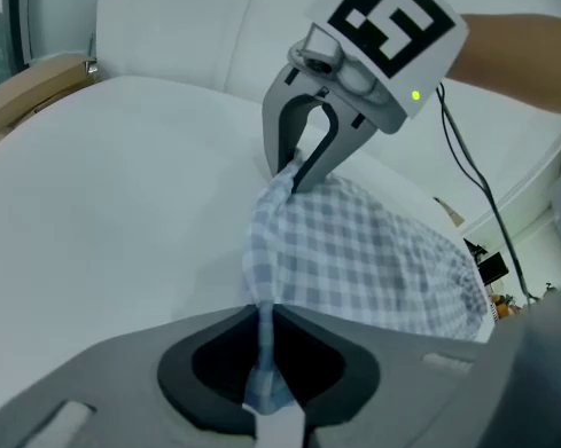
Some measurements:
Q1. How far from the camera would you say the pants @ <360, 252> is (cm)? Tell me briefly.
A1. Somewhere near 17.3 centimetres.

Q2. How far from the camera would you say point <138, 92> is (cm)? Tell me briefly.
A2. Somewhere near 22.7 centimetres.

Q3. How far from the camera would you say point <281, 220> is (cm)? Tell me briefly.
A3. Somewhere near 16.2 centimetres.

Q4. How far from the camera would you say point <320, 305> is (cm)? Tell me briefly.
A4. Somewhere near 13.7 centimetres.

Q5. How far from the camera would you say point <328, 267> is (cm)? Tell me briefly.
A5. Somewhere near 15.4 centimetres.

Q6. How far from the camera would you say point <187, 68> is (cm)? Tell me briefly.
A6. Somewhere near 30.9 centimetres.

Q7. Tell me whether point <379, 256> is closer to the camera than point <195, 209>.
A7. nope

